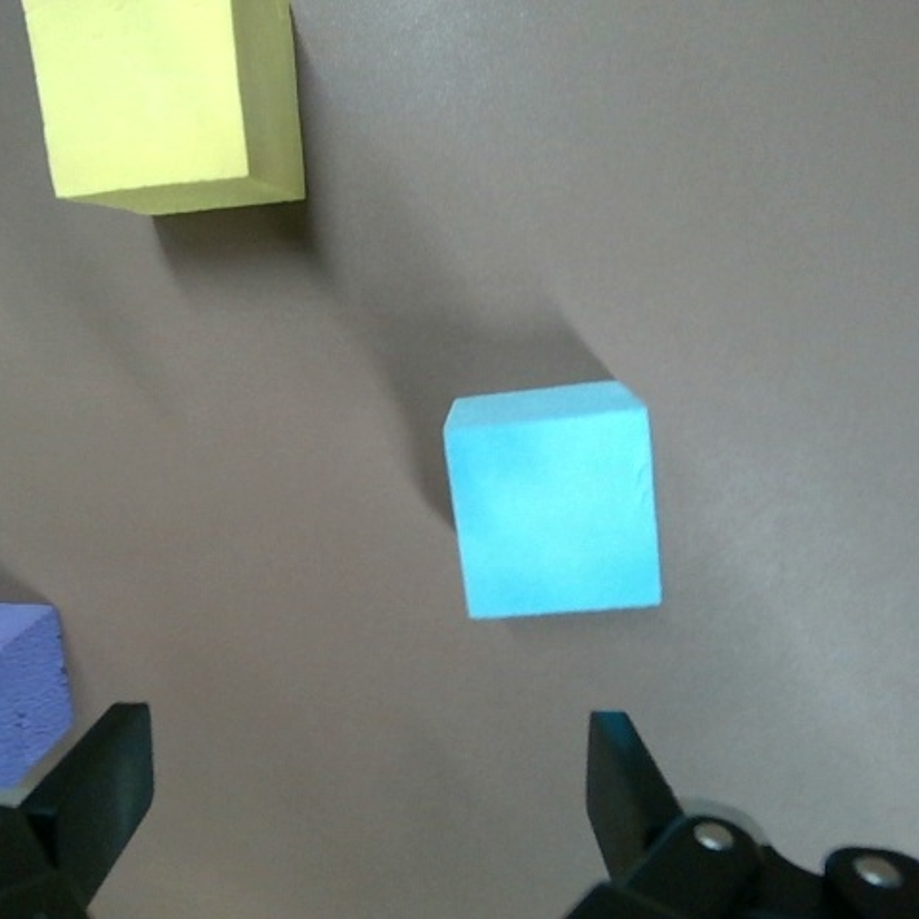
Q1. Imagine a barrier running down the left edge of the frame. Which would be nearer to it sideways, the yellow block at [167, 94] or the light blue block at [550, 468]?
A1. The yellow block.

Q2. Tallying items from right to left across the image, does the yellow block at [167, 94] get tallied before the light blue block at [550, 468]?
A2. No.

